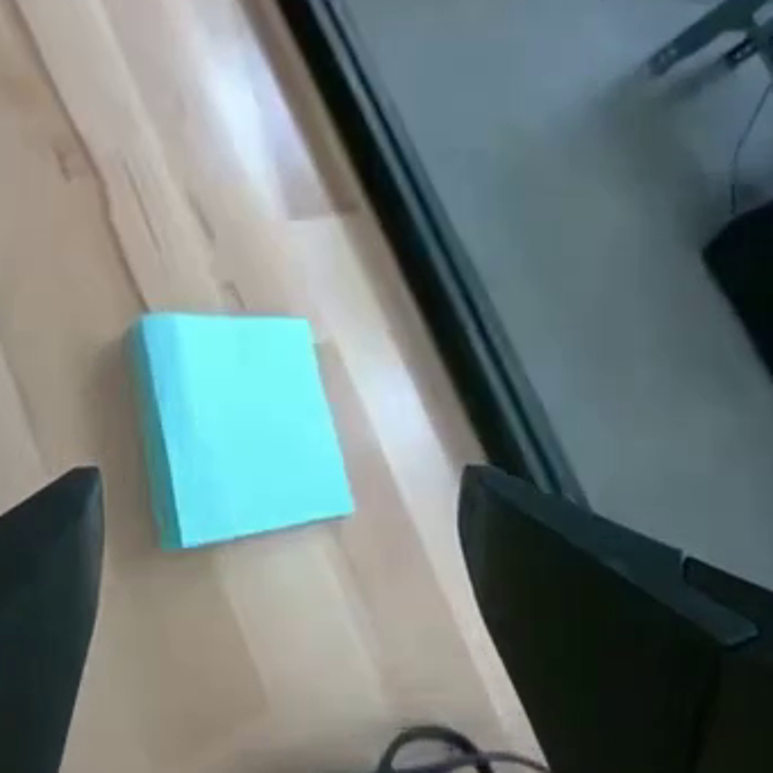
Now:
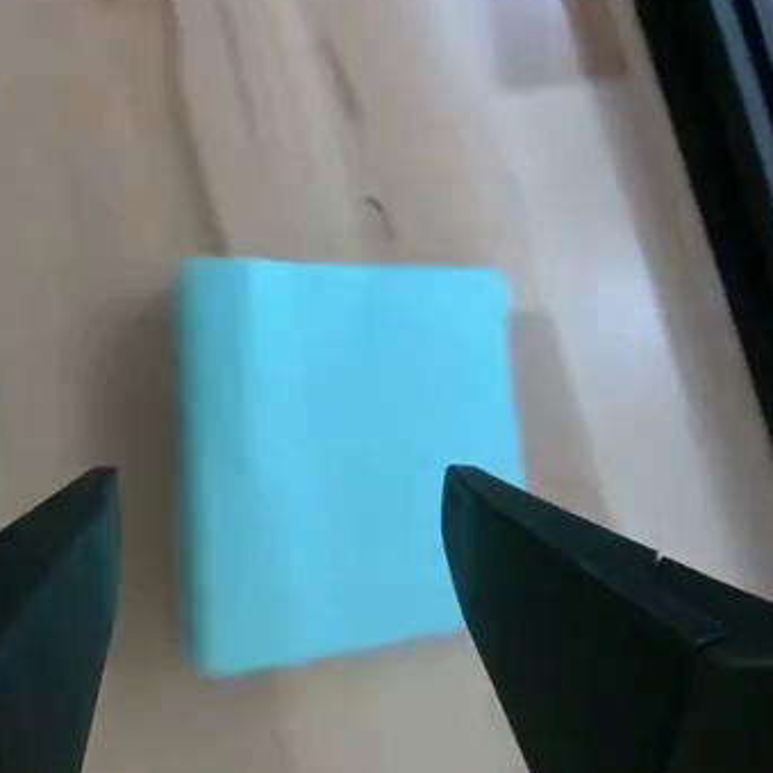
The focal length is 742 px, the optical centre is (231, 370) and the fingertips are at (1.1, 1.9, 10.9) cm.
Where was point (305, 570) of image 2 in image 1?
[229, 480]
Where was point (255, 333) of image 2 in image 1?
[185, 352]
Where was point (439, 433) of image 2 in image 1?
[291, 409]
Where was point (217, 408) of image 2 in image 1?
[168, 395]
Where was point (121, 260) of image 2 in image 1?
[92, 323]
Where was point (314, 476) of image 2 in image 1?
[228, 432]
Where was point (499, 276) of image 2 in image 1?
[306, 322]
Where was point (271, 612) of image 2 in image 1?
[213, 512]
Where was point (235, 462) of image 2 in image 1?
[181, 429]
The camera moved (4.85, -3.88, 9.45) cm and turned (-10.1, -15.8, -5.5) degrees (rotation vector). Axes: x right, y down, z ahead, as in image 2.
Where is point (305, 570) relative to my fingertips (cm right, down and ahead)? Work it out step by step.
In image 1: (229, 480)
Lens distortion: small
Corrected for the turn = (229, 480) rotated by (10.1, 15.8, 5.5) degrees = (433, 359)
Shift in y = 359 − 570 = -211 px
Pixels from centre = 359 − 370 = -11 px
Depth = (focal length × move down − pixels from centre × move ahead) ÷ shift = (742 × (-3.88) − (-11) × 9.45) ÷ (-211) = (-2878.96 − (-103.95)) ÷ (-211) = -2775.01 ÷ (-211) = 13.2 cm
Right of the camera = (x − centre x) × depth ÷ focal length = (305 − 231) × 13.2 ÷ 742 = 1.3 cm
Down from the camera = (y − centre y) × depth ÷ focal length = (570 − 370) × 13.2 ÷ 742 = 3.6 cm
From the fingertips = (right, down, depth) − fingertips = (1.3, 3.6, 13.2) − (1.1, 1.9, 10.9) = (0.2, 1.7, 2.3) cm
Between the fingers? no
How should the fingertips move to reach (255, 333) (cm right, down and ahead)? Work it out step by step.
In image 1: (185, 352)
Lens distortion: small
Corrected for the turn = (185, 352) rotated by (10.1, 15.8, 5.5) degrees = (402, 222)
Shift in x = 402 − 255 = 147 px
Pixels from centre = 402 − 231 = 171 px
Depth = (focal length × move right − pixels from centre × move ahead) ÷ shift = (742 × 4.85 − 171 × 9.45) ÷ 147 = (3598.7 − 1615.95) ÷ 147 = 1982.75 ÷ 147 = 13.5 cm
Right of the camera = (x − centre x) × depth ÷ focal length = (255 − 231) × 13.5 ÷ 742 = 0.4 cm
Down from the camera = (y − centre y) × depth ÷ focal length = (333 − 370) × 13.5 ÷ 742 = -0.7 cm
From the fingertips = (right, down, depth) − fingertips = (0.4, -0.7, 13.5) − (1.1, 1.9, 10.9) = (-0.7, -2.6, 2.6) cm
Between the fingers? no
